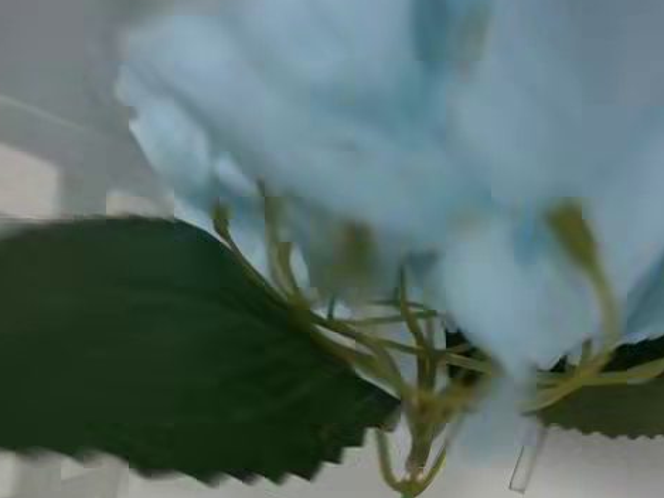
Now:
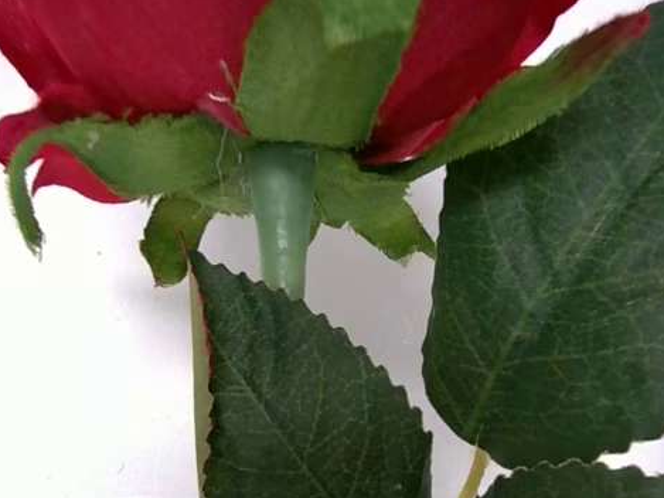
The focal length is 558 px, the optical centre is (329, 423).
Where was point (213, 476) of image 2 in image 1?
moved
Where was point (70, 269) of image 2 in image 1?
out of view
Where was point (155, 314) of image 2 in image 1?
out of view
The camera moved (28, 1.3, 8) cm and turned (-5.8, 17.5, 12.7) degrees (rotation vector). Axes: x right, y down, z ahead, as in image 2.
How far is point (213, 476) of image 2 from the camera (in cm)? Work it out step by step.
Match in image 1: it moved, so can't triangulate
Estimated depth ≈ 7.3 cm
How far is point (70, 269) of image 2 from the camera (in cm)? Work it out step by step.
Match in image 1: out of view, so can't triangulate
Estimated depth ≈ 14.4 cm
